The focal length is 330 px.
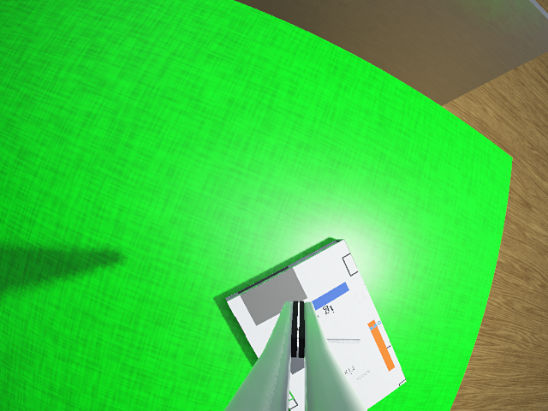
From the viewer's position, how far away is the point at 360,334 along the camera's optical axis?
0.971ft

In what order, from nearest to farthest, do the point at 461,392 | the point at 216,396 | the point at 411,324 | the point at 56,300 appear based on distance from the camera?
1. the point at 56,300
2. the point at 216,396
3. the point at 411,324
4. the point at 461,392

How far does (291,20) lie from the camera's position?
58.1 cm

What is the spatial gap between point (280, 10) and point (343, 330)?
1.867 ft

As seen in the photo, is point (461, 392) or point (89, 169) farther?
point (461, 392)

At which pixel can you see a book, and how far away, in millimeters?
[336,316], 293 millimeters

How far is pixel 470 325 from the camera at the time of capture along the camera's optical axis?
35.0 centimetres

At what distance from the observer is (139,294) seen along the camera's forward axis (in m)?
0.27

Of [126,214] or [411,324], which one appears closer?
[126,214]

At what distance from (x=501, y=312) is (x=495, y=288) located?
153 millimetres

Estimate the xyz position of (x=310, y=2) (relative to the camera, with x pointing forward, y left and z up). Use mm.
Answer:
(514, -60, 368)

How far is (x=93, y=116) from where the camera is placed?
277 mm

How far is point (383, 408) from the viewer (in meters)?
0.31

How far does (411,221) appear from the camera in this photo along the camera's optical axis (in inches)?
13.42

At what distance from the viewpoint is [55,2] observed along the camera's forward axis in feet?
0.89

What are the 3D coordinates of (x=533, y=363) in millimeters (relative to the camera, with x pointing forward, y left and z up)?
(1405, -1579, -985)

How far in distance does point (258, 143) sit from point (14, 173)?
24.8 centimetres

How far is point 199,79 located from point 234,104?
4.3cm
